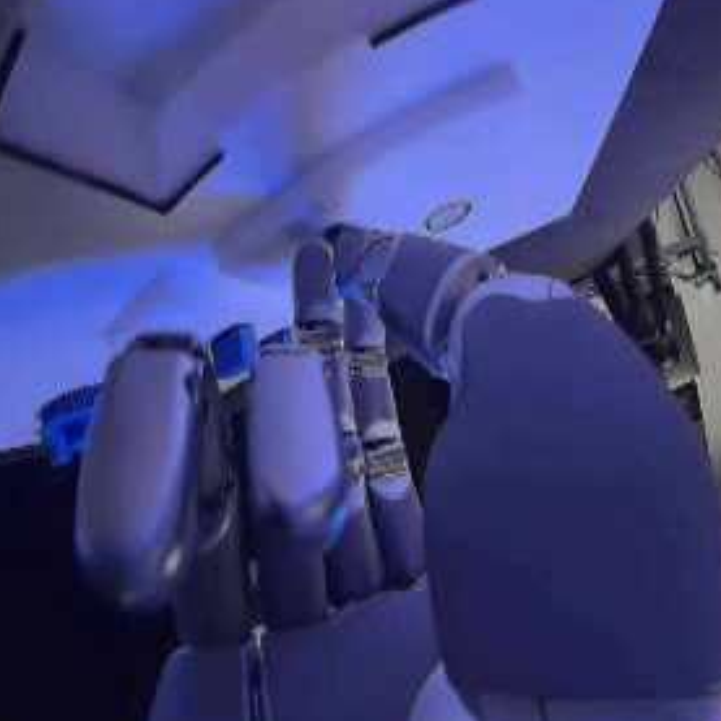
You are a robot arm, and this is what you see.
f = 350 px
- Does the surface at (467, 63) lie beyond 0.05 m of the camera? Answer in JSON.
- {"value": true}
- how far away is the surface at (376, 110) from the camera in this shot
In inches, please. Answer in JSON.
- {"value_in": 3.3}
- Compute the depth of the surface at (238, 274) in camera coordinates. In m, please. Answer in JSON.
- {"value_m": 0.136}
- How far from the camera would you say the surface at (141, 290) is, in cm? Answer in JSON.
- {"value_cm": 11.9}
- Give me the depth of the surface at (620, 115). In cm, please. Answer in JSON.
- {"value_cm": 11.1}
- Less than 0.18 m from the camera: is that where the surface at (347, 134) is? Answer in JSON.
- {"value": true}
